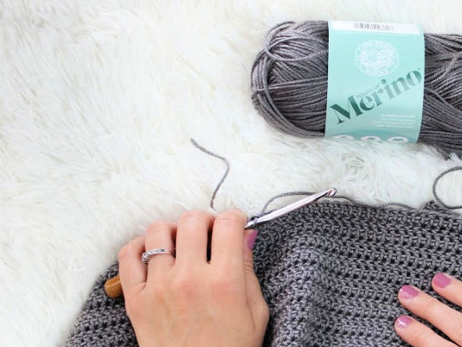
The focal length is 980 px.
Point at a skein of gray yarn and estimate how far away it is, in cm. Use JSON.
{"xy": [452, 99], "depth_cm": 66.7}
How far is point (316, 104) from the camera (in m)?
0.664
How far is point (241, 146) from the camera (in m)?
0.689
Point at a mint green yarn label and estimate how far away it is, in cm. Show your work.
Location: (375, 81)
Opposite edges: (374, 140), (376, 22)
Size in the image = √((376 - 374)² + (140 - 22)²) = 118 px
True size ≈ 7.9 cm
Depth = focal length × true size / size in the image = 980 × 7.9 / 118 = 65.6 cm
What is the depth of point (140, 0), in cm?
68.8
